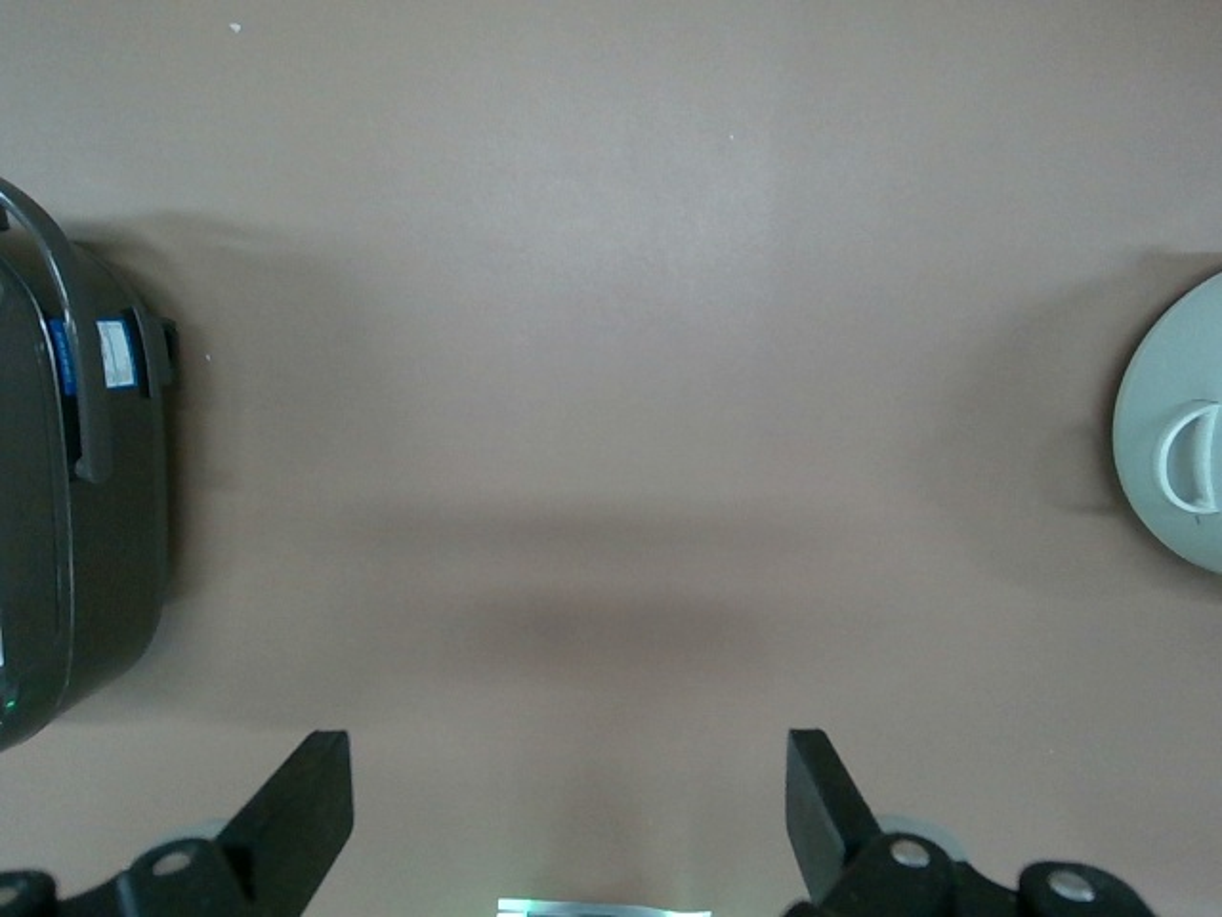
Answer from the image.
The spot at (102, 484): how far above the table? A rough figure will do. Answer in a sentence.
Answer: It's 12 centimeters up.
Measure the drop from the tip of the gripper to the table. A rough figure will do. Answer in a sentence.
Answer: The tips are 43 centimeters up.
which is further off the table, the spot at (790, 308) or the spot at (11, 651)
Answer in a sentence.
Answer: The spot at (11, 651) is higher.
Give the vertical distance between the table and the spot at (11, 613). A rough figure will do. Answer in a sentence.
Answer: Its height is 18 centimeters.
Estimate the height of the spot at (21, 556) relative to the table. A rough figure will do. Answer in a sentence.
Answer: It's 17 centimeters up.
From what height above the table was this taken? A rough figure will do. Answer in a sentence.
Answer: It's 58 centimeters up.
